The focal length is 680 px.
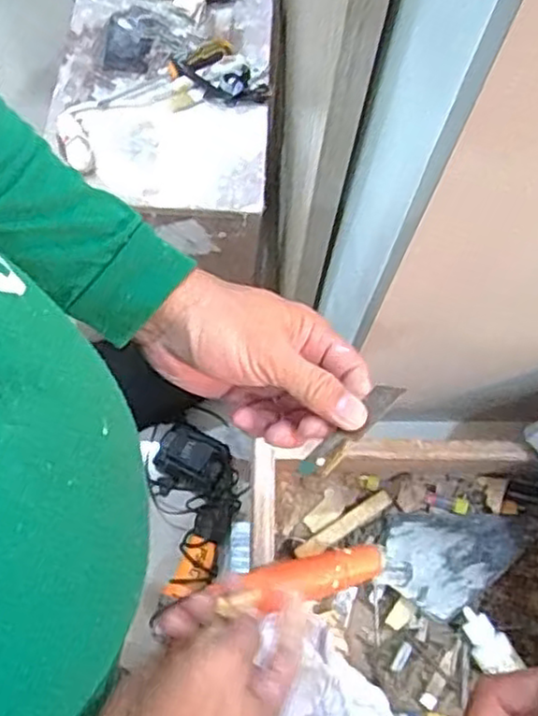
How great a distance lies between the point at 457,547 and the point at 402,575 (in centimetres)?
5.9

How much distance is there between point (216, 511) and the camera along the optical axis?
1215 millimetres

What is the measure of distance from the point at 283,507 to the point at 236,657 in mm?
251

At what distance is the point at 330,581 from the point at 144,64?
2.599 ft

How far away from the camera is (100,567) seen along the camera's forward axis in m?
0.286

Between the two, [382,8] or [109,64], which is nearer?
[382,8]

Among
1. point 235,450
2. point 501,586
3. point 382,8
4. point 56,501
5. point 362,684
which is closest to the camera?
point 56,501

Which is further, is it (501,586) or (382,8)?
(501,586)

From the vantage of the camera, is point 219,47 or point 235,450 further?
point 235,450

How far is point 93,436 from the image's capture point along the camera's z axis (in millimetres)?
291

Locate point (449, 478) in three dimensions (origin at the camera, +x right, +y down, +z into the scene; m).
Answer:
(0.175, 0.115, 0.669)

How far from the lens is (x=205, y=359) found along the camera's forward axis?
0.380 metres

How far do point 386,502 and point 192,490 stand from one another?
0.618 metres

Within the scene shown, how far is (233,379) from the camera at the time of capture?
384mm

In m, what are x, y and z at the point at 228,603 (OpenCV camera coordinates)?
(-0.025, 0.155, 0.453)

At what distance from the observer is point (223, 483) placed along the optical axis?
1.219 metres

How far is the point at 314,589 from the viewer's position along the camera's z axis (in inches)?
21.53

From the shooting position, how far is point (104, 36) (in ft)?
3.339

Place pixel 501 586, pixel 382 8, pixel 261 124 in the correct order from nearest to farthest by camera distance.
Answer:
1. pixel 382 8
2. pixel 501 586
3. pixel 261 124

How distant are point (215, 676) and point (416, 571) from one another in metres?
0.279

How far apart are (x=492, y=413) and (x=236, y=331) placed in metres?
0.393

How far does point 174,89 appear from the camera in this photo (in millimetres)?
972

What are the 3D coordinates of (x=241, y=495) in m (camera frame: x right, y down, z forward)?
(-0.047, 0.240, 1.229)
